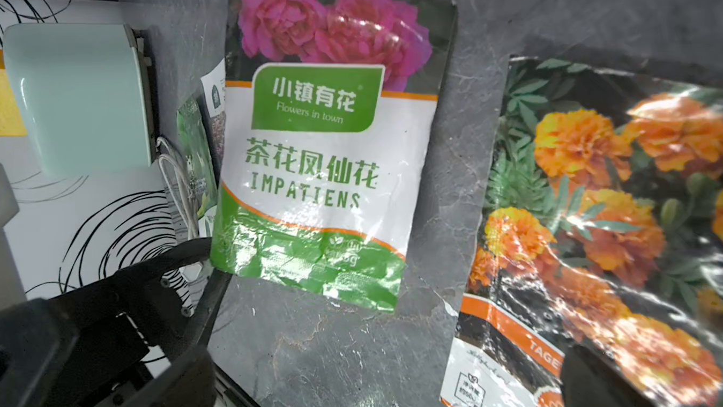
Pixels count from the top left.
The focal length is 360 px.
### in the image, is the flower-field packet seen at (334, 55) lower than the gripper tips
no

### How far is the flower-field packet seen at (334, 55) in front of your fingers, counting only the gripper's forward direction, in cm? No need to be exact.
10 cm

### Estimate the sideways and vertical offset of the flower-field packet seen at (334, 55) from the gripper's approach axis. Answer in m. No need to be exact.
0.03 m to the left, then 0.05 m up

